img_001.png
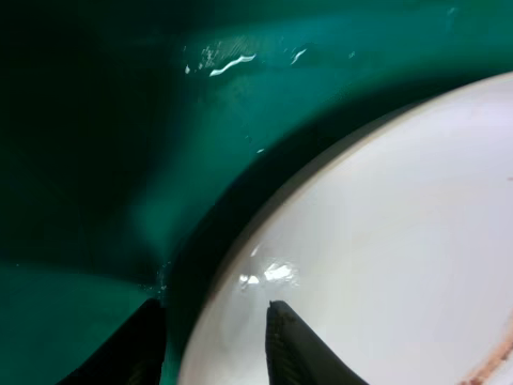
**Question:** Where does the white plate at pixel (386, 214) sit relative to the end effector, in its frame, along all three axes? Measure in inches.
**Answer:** right 2.1, then up 0.8, then forward 0.8

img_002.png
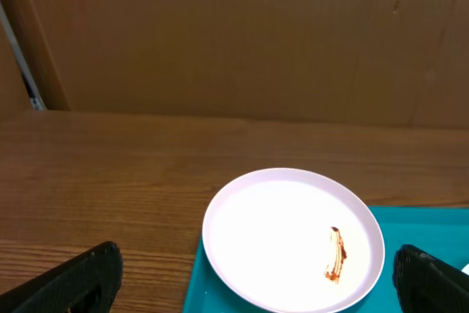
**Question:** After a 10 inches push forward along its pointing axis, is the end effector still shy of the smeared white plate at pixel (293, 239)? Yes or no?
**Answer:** no

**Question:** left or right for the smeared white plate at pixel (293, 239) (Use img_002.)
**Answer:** right

